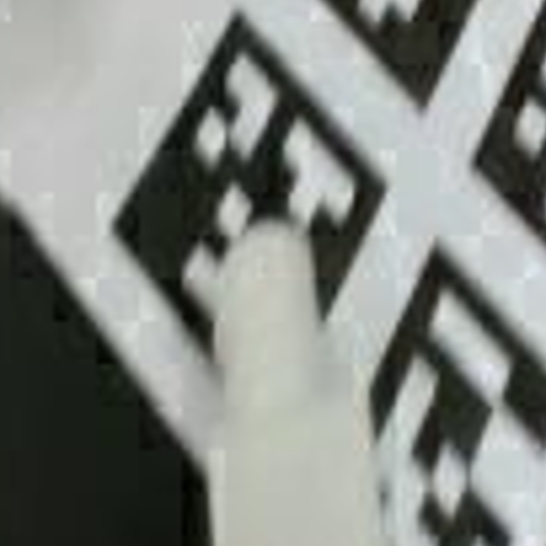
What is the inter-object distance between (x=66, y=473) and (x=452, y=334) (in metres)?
0.09

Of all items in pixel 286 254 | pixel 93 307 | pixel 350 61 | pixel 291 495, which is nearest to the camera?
pixel 291 495

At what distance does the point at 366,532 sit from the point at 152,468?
55 millimetres

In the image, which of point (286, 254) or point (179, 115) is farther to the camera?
point (179, 115)

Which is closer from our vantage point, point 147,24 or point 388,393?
point 388,393

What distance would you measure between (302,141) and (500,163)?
1.89 inches

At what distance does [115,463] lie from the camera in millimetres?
183

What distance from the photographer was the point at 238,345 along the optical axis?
166 mm

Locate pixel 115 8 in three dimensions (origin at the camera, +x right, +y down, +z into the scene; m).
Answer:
(-0.040, -0.038, 0.217)

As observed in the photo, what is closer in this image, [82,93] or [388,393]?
[388,393]

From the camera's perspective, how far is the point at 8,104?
0.21m

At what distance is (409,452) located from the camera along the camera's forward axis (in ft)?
0.61

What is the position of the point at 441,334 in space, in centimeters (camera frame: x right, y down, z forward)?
(3.9, 0.8, 19.3)

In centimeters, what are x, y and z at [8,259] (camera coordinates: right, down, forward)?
(-6.1, -0.2, 19.7)

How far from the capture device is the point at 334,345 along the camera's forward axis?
0.19 m

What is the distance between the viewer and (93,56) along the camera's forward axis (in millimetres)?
213

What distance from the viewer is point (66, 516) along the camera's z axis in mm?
179

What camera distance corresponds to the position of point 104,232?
0.20 meters

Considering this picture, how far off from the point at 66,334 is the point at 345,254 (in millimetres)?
65

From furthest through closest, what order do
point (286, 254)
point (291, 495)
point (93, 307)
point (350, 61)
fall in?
point (350, 61)
point (93, 307)
point (286, 254)
point (291, 495)

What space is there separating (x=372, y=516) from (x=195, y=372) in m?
0.05

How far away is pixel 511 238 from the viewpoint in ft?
0.66

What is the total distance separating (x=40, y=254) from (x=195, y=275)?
0.119ft
